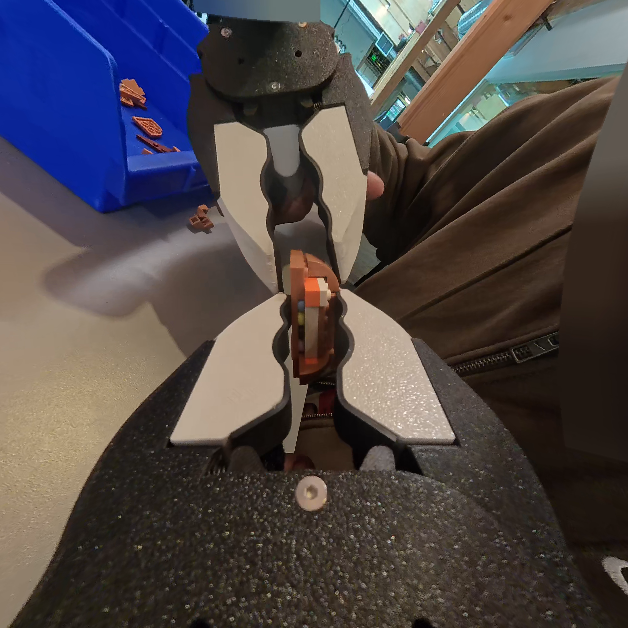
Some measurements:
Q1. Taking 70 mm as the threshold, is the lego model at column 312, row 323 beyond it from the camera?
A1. yes

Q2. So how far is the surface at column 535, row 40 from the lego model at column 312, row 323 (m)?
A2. 5.789 m

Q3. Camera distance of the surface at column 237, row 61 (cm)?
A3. 13.8 cm

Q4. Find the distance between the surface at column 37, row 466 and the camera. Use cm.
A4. 10.8 cm

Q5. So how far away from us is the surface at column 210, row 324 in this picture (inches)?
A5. 7.7 in

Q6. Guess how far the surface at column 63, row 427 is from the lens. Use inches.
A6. 4.7 in

